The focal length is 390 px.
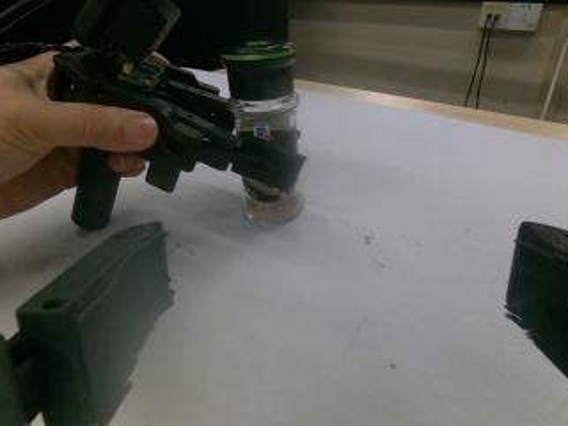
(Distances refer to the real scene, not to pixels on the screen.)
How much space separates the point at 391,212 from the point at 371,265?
0.189 ft

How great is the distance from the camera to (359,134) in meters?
0.369

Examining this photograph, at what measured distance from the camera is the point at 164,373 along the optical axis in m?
0.169

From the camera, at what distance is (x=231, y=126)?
10.34 inches

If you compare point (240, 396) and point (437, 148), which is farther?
point (437, 148)

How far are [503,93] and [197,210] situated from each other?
1.431m

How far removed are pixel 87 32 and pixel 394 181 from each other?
8.48 inches

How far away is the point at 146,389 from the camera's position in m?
0.163

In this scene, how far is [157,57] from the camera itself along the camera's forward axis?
23.9 centimetres

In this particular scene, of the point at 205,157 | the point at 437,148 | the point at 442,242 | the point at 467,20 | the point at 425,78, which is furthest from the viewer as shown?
the point at 425,78

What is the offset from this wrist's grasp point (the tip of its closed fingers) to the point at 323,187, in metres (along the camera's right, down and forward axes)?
(0.016, -0.026, 0.179)

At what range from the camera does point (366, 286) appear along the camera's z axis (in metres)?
0.203

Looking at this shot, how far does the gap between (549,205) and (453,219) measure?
71 mm

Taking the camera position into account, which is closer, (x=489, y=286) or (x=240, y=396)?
(x=240, y=396)

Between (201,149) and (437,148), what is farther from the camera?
(437,148)

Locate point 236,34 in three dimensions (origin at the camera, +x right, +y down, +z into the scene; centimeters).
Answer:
(-15.6, -59.8, 129.7)

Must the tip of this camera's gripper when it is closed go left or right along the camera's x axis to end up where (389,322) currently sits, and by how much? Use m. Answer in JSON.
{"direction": "right", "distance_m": 0.036}

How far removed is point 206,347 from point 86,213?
0.130 metres

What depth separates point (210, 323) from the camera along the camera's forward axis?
0.190 meters

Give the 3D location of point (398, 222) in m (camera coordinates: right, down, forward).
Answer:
(0.075, 0.006, 0.248)

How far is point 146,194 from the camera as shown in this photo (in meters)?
0.299

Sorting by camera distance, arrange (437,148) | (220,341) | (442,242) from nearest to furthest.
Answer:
(220,341)
(442,242)
(437,148)

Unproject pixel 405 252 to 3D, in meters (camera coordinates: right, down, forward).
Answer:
(0.072, 0.023, 0.223)

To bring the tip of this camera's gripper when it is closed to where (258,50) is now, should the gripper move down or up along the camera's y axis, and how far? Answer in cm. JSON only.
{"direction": "up", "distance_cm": 8.9}

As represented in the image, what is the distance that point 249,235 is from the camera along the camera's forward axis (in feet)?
0.813

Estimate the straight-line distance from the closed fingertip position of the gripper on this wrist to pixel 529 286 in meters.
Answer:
0.051

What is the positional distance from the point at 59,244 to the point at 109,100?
11.5cm
